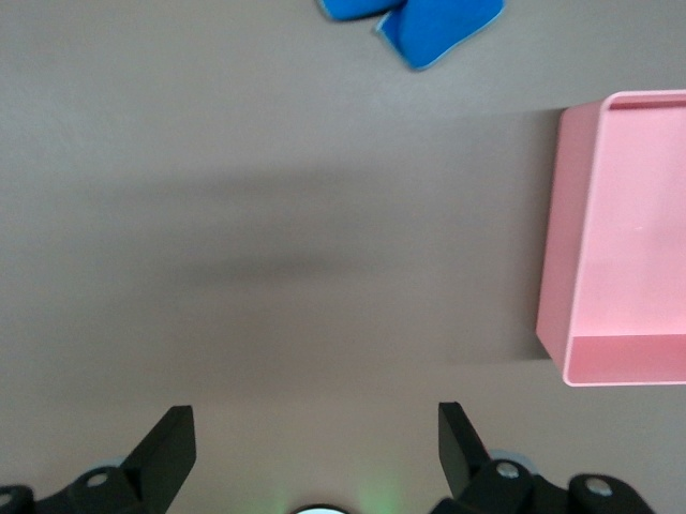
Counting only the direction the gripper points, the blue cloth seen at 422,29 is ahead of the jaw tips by 0.299 m.
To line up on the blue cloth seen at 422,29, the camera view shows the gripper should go up.
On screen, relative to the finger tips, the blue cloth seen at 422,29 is higher.
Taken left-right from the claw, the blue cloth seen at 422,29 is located 0.095 m to the right.
